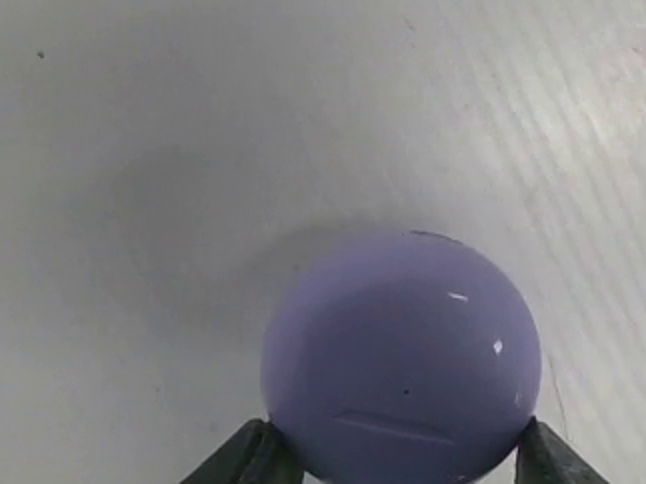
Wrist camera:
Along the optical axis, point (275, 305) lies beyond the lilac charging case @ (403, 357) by 45 millimeters.
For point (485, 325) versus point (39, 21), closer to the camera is point (485, 325).
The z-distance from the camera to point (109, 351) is 174 millimeters.
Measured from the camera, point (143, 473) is 177 millimeters away.
